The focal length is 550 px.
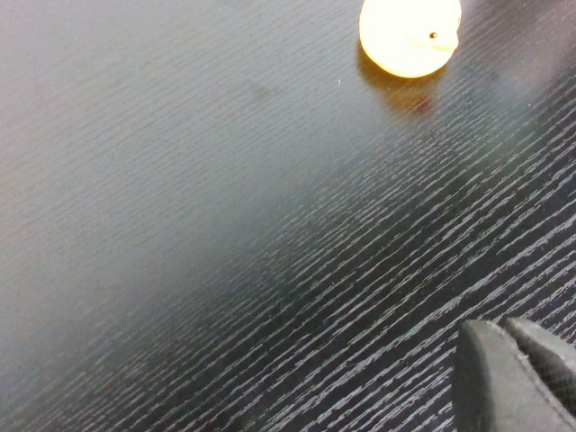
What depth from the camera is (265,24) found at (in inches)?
11.79

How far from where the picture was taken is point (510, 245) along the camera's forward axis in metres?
0.247

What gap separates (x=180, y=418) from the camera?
0.226 m

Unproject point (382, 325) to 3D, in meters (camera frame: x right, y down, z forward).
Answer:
(0.040, 0.045, 0.236)

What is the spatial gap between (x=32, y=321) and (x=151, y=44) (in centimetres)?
15.5

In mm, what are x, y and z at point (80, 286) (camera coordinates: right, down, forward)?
(-95, 30, 249)

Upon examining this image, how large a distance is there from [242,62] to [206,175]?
0.224 feet

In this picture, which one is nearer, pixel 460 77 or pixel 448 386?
pixel 448 386

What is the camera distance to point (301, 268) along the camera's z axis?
24.7cm

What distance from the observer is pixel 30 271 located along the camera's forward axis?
0.831ft

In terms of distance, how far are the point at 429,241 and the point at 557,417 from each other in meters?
0.173

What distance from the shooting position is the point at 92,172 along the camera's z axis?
0.271 metres

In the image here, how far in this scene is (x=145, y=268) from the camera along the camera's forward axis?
251mm

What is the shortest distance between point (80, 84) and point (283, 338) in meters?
0.172

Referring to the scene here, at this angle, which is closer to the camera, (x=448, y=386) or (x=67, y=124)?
(x=448, y=386)

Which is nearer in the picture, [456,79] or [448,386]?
[448,386]

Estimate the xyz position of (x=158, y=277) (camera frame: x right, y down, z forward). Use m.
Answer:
(-0.060, 0.026, 0.249)

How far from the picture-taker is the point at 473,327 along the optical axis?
110mm

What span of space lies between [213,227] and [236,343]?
55 mm

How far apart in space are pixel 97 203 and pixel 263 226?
0.081 metres

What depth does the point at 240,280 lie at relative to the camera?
9.71 inches
